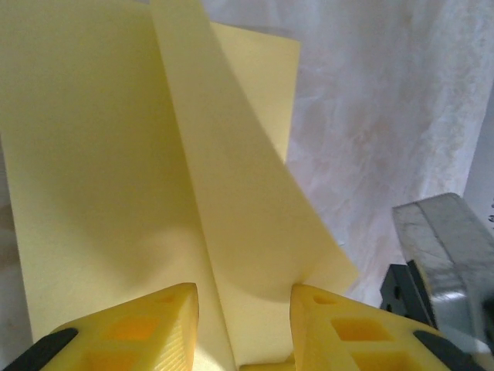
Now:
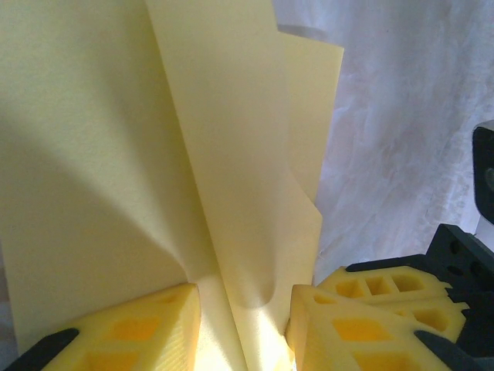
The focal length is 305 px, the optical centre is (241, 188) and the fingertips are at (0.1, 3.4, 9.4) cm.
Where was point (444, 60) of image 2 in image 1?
[409, 63]
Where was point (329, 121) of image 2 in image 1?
[291, 106]
